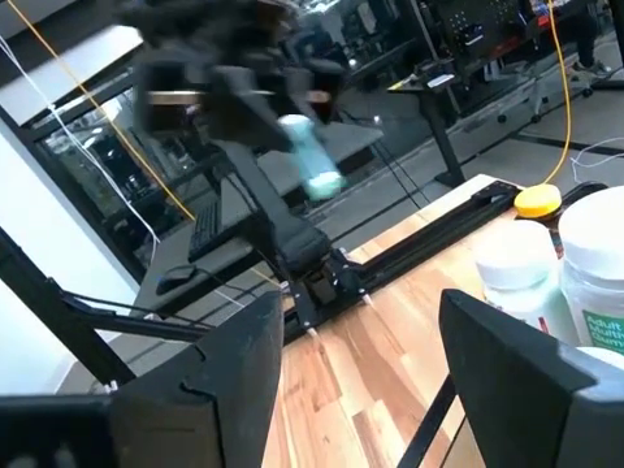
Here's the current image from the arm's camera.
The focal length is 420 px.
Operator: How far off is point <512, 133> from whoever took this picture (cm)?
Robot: ~328.1 cm.
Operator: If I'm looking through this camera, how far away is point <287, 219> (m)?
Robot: ~0.686 m.
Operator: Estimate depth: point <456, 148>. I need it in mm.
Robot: ~3534 mm.
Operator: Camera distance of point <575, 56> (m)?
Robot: ~3.230 m.
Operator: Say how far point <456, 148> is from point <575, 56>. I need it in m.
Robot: ~1.135 m.
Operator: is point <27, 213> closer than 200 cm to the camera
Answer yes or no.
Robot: No.
